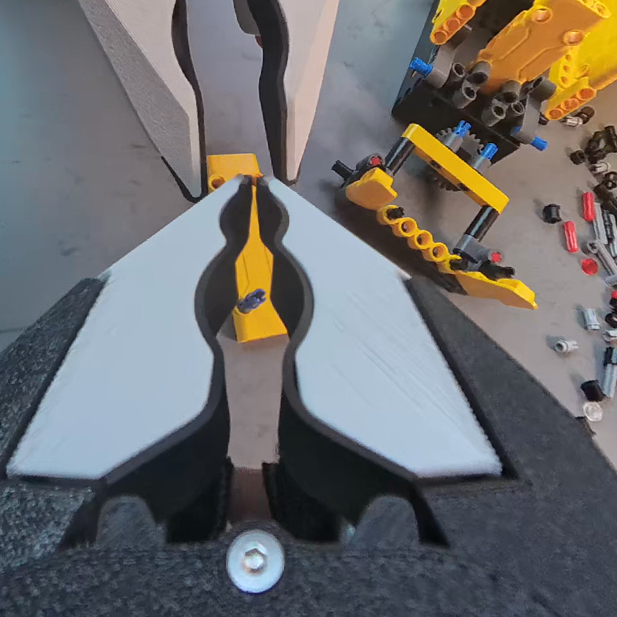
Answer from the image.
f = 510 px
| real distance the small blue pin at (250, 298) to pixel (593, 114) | 10 inches |
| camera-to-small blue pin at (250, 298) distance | 7 inches |
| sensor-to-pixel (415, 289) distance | 4 inches |
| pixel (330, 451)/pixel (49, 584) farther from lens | pixel (330, 451) |
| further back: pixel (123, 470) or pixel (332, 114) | pixel (332, 114) |
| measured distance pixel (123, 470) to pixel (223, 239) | 2 inches |
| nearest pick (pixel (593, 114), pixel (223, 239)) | pixel (223, 239) |
